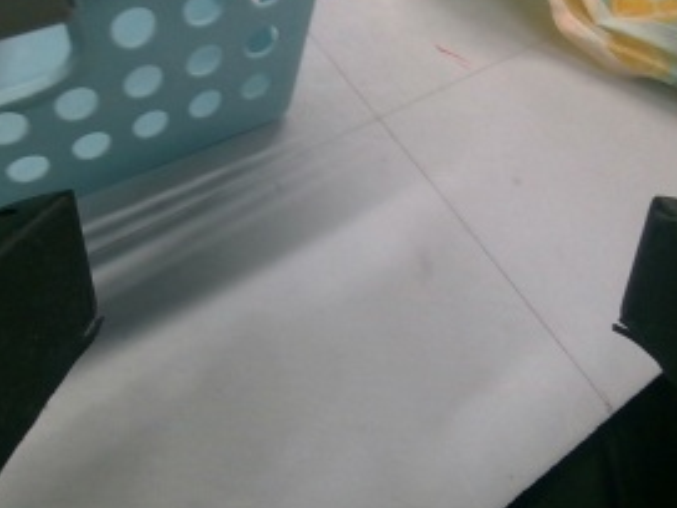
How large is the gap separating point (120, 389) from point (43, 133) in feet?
0.20

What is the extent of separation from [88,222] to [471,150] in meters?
0.12

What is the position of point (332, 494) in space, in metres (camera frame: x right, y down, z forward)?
(-0.002, 0.055, 0.124)

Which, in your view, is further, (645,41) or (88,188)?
(645,41)

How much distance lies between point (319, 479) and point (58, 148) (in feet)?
0.32

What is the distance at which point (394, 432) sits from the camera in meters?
0.13

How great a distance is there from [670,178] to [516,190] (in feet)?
0.19

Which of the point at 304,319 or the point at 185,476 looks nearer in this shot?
the point at 185,476

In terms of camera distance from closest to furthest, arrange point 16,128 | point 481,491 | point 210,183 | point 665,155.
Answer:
1. point 16,128
2. point 481,491
3. point 210,183
4. point 665,155

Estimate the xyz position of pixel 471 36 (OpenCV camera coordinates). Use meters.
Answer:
(0.048, -0.079, 0.199)

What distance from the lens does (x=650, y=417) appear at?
0.14m

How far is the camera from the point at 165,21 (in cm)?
10.6

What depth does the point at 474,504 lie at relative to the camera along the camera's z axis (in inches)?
5.06

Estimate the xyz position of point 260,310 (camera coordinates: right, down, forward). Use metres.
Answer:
(-0.021, 0.015, 0.140)

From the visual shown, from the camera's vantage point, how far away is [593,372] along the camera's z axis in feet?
0.49

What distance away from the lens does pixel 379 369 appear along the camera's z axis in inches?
5.46

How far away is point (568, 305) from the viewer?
0.16m

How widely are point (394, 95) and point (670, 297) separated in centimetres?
12.1

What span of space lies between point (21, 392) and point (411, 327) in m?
0.10

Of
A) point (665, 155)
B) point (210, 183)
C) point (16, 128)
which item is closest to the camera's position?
point (16, 128)

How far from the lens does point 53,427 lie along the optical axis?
0.391 feet

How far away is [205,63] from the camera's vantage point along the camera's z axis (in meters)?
0.12

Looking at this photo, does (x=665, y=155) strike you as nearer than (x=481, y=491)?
No
